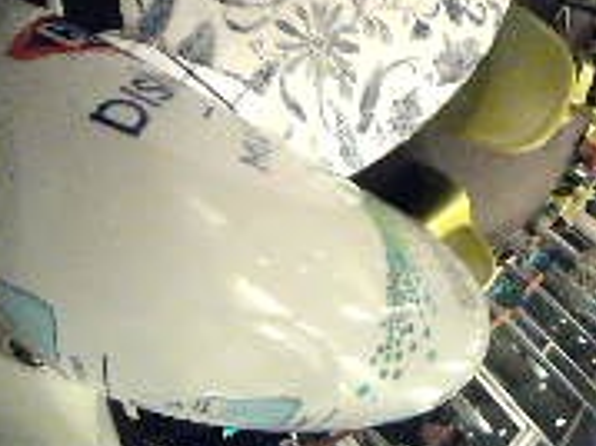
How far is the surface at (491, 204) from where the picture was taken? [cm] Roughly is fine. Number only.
227

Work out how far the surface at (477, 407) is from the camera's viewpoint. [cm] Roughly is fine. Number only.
253

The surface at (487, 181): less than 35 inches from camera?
No.

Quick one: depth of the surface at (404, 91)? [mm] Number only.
313

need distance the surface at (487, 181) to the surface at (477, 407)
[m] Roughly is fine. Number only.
3.35

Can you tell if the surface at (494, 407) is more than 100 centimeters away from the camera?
Yes.

